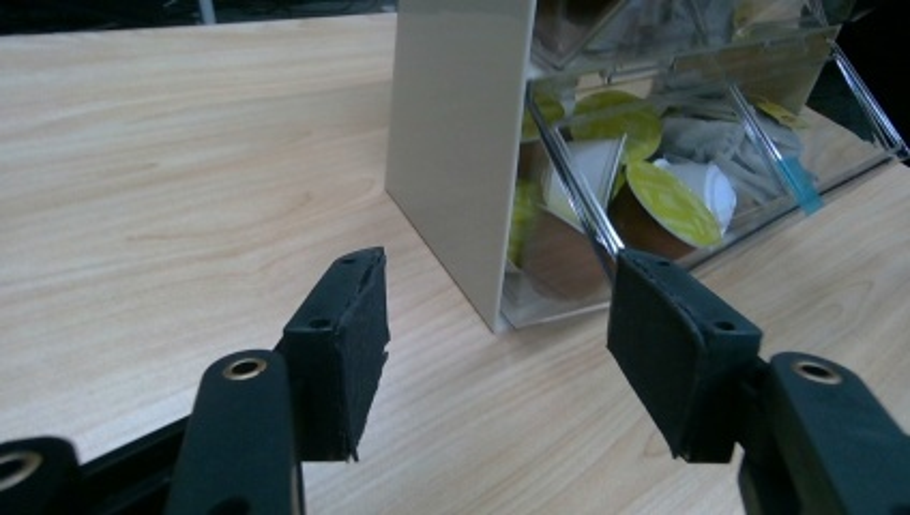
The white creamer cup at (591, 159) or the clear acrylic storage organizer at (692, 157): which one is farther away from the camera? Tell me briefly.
The clear acrylic storage organizer.
